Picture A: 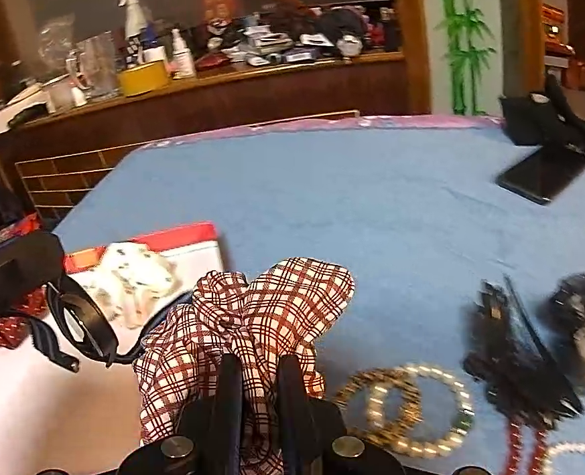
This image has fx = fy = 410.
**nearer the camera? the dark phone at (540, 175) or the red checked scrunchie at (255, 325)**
Looks like the red checked scrunchie.

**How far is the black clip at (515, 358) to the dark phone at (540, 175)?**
~319 millimeters

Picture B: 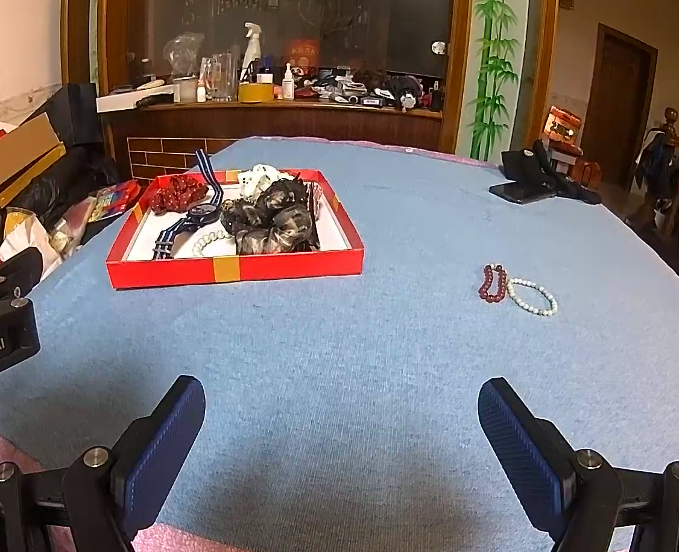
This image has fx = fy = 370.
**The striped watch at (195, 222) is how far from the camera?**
I'd estimate 426 millimeters.

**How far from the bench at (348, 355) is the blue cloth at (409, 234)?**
Roughly 231 millimeters.

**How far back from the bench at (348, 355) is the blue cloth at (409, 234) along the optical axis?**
Depth difference is 183 millimeters.

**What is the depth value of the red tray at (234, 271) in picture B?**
I'd say 348 millimeters.

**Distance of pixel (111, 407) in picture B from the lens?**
It's roughly 216 millimeters from the lens.

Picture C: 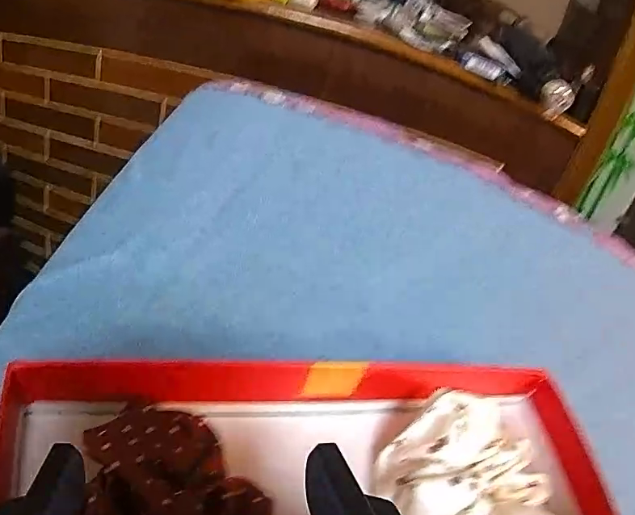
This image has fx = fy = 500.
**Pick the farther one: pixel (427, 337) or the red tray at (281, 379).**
That's pixel (427, 337).

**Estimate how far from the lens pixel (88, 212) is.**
Its depth is about 273 millimeters.

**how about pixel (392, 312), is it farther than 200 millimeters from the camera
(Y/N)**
Y.

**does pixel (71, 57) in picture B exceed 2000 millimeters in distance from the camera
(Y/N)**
N.

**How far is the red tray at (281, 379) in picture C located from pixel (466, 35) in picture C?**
I'd say 621 millimeters.

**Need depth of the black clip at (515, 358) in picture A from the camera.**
The camera is 213 millimeters from the black clip at (515, 358) in picture A.

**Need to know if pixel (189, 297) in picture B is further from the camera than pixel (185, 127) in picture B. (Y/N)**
N.

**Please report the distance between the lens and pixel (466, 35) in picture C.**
635 millimeters.

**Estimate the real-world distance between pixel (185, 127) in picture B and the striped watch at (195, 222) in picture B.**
Somewhere around 810 millimeters.

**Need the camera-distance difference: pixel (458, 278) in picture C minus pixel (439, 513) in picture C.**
It's 192 millimeters deeper.

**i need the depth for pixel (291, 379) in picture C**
Roughly 189 millimeters from the viewpoint.

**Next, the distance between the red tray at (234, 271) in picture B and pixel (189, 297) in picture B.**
I get 51 millimeters.

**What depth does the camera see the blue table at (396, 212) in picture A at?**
The blue table at (396, 212) in picture A sits about 420 millimeters away.

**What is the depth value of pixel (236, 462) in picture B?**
About 198 millimeters from the camera.

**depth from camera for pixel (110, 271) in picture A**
About 321 millimeters.

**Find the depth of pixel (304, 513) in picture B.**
It's 174 millimeters away.

